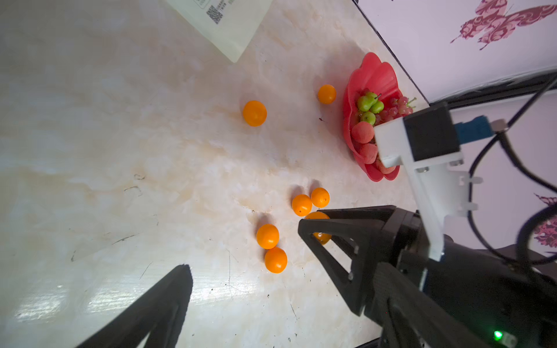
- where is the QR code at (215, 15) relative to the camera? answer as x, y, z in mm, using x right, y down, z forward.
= [-82, -176, 242]
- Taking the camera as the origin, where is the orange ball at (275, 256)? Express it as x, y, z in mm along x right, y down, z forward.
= [-8, 120, 275]
